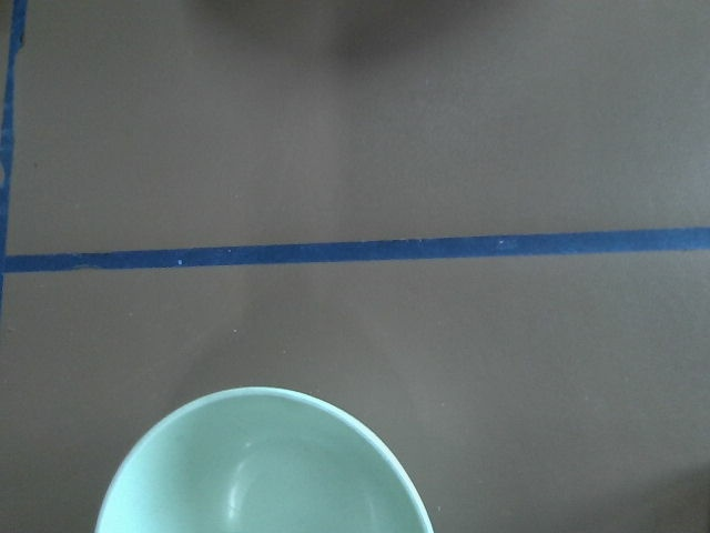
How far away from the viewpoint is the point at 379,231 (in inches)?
10.03

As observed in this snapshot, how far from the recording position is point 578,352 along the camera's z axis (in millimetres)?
232

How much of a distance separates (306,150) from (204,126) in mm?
60

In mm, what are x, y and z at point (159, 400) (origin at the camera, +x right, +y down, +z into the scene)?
(-101, 70, 264)

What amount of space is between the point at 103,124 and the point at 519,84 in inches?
8.91

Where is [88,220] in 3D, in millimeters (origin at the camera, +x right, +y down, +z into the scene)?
(-148, -25, 284)

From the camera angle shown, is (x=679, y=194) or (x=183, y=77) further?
(x=183, y=77)

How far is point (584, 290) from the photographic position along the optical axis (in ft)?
0.77

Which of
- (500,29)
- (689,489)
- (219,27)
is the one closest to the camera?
(689,489)

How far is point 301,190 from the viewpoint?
265 mm

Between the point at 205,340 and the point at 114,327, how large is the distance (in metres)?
0.05

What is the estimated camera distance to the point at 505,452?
23.2 centimetres

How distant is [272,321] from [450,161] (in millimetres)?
119

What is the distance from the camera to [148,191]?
280 millimetres

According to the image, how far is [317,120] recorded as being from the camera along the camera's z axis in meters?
0.27

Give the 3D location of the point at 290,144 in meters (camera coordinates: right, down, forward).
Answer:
(-0.035, -0.063, 0.269)

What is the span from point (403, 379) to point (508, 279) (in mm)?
69

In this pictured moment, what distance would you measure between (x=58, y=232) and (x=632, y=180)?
29.9cm

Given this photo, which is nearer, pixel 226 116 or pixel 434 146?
pixel 434 146

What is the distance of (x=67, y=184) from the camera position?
0.29 m

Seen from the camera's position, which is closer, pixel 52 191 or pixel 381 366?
pixel 381 366

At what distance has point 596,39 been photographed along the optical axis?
0.25 m

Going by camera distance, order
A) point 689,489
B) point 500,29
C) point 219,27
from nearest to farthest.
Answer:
point 689,489 → point 500,29 → point 219,27
